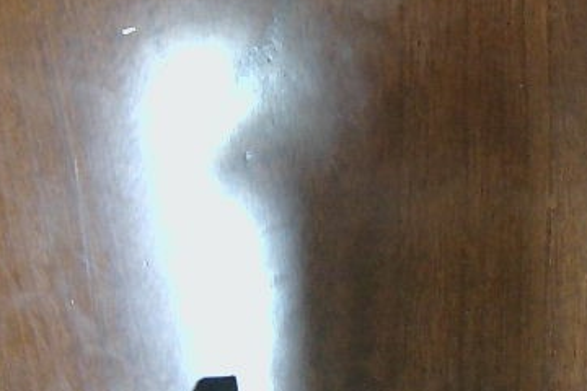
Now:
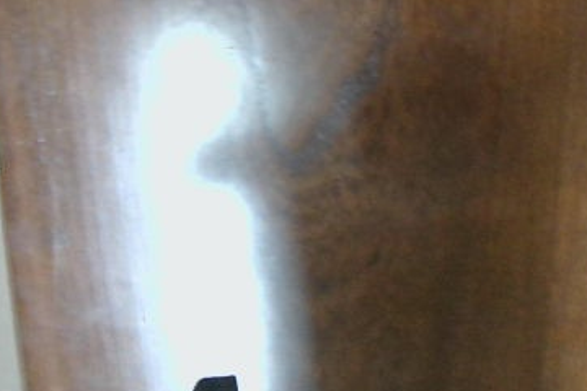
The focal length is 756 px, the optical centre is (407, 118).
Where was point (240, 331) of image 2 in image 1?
[167, 308]
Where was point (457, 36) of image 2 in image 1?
[355, 3]
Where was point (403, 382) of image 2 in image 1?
[332, 350]
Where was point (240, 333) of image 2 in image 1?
[167, 309]
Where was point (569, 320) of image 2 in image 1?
[492, 280]
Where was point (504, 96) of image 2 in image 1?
[407, 60]
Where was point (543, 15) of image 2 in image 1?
out of view
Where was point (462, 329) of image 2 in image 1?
[386, 295]
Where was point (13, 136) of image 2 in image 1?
out of view
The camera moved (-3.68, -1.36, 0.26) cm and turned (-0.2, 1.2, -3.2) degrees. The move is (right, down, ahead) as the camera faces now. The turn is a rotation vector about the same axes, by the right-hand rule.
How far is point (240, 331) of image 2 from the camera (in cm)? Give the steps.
In image 1: (167, 308)
Lens distortion: small
Corrected for the turn = (167, 308) rotated by (0.2, -1.2, 3.2) degrees = (139, 292)
Parallax in x = 139 - 240 = -101 px
Pixels from centre = 139 - 407 = -268 px
Depth = (focal length × move right - pixels from centre × move ahead) / parallax = (756 × (-3.68) - (-268) × 0.26) / (-101) = (-2782.08 - (-69.68)) / (-101) = -2712.4 / (-101) = 26.9 cm
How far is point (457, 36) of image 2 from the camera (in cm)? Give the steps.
In image 1: (355, 3)
Lens distortion: small
Corrected for the turn = (355, 3) rotated by (0.2, -1.2, 3.2) degrees = (346, -3)
Parallax in x = 346 - 457 = -111 px
Pixels from centre = 346 - 407 = -61 px
Depth = (focal length × move right - pixels from centre × move ahead) / parallax = (756 × (-3.68) - (-61) × 0.26) / (-111) = (-2782.08 - (-15.86)) / (-111) = -2766.22 / (-111) = 24.9 cm
